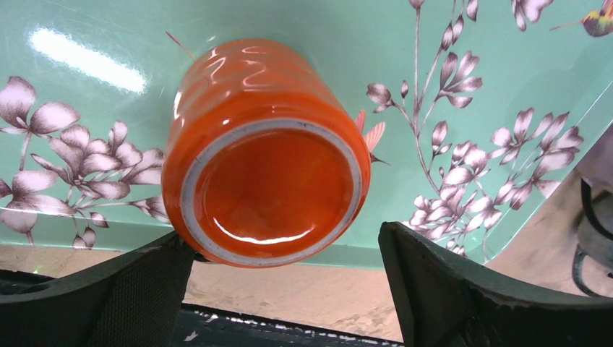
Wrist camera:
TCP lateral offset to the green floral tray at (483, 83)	right by 13 centimeters
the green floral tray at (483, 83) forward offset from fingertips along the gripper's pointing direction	12 centimeters
